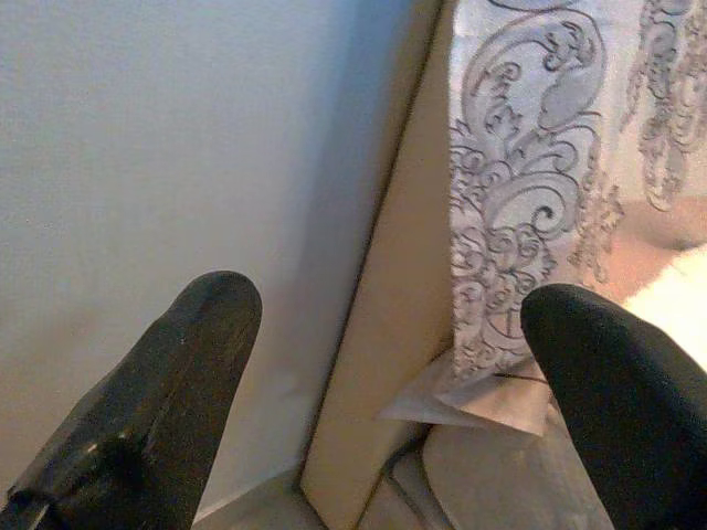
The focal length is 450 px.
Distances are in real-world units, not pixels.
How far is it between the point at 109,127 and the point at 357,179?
0.237 meters

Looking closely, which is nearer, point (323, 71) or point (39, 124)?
point (39, 124)

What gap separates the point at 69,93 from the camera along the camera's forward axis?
285mm

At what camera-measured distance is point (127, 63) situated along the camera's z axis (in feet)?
0.964

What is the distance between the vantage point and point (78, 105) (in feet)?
0.955

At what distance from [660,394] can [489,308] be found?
0.315 m

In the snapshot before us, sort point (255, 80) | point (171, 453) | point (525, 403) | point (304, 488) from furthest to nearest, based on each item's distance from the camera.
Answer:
point (304, 488)
point (525, 403)
point (255, 80)
point (171, 453)

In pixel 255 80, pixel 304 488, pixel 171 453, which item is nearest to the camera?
pixel 171 453

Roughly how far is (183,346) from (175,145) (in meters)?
0.314

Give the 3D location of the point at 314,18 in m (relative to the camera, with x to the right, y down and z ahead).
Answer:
(-0.033, -0.194, 0.349)

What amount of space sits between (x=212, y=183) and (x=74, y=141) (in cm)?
10.5

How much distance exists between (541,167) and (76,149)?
331 mm

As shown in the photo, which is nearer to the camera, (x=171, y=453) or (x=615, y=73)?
(x=171, y=453)

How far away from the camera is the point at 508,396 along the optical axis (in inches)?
17.20

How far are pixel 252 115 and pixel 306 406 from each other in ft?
1.584

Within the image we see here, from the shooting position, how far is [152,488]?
0.202 ft

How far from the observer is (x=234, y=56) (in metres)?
0.332

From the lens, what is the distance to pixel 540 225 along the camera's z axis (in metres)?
0.352

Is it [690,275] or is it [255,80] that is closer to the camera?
[255,80]

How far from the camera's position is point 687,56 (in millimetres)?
438

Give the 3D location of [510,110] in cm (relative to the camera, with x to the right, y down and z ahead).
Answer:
(10.8, -11.0, 31.6)

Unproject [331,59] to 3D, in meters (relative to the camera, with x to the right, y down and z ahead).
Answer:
(-0.021, -0.175, 0.378)

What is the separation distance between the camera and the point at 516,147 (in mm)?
327
